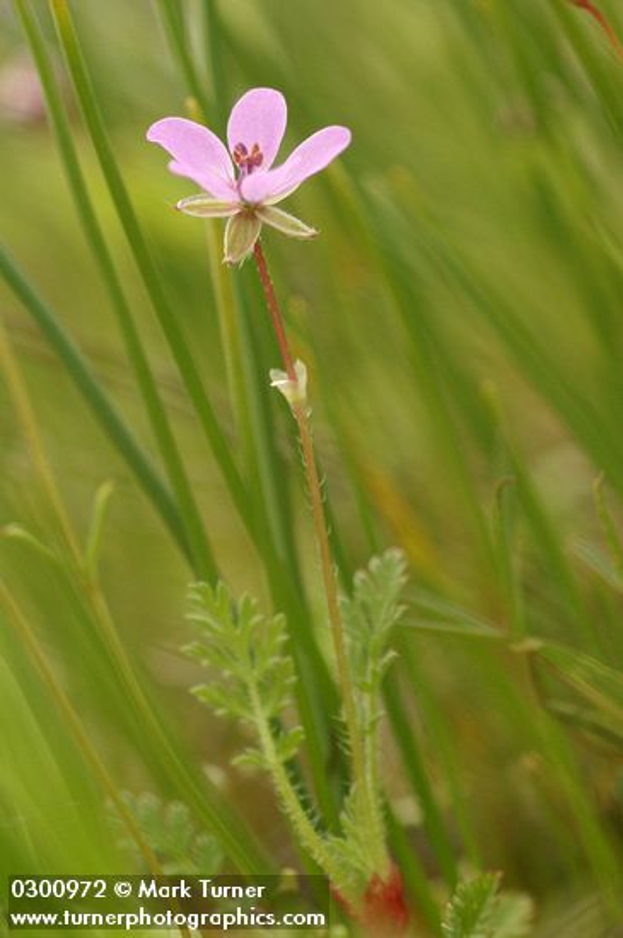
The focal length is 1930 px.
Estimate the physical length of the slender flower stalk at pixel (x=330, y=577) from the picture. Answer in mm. 39 mm
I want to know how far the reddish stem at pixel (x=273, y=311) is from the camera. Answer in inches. 4.3 in
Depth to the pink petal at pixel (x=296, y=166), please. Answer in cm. 10.8 cm
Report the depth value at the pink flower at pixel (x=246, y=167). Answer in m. 0.112 m
